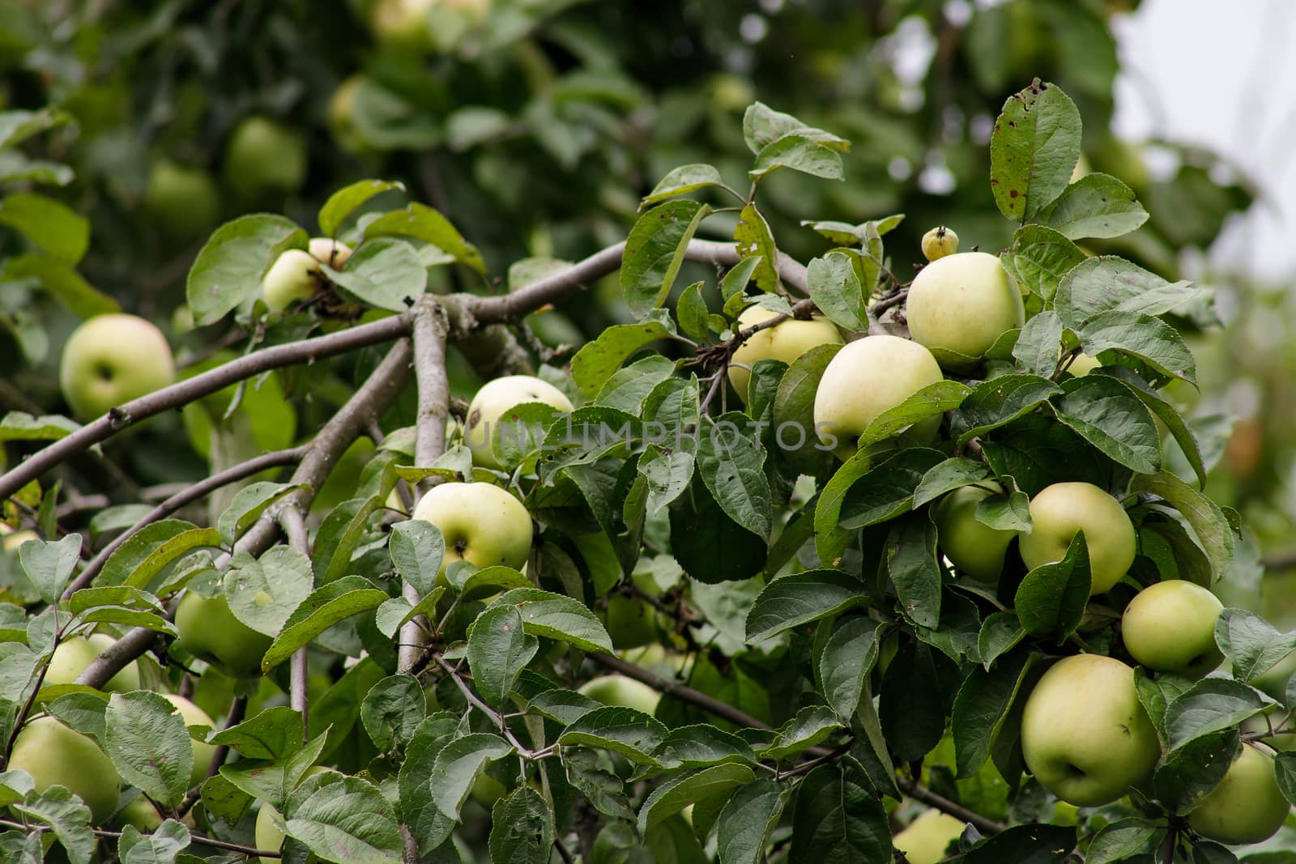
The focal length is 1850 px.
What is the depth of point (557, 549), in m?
0.98
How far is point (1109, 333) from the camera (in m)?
0.87
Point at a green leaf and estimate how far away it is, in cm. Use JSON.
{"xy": [1033, 151], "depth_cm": 93.3}
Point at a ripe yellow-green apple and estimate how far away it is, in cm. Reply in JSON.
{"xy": [1088, 731], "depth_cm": 83.1}
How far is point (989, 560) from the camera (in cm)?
87.4
